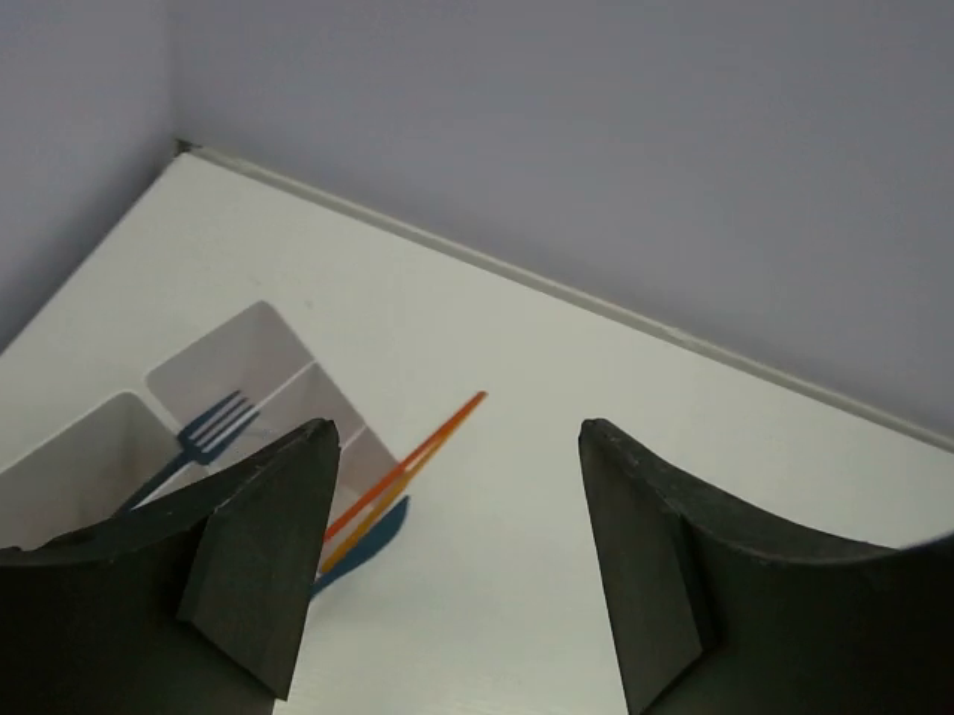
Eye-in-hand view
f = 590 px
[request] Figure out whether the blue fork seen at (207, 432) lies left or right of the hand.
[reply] left
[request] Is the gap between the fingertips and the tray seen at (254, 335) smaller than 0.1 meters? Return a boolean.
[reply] false
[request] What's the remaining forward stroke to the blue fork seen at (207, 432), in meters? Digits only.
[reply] 0.080
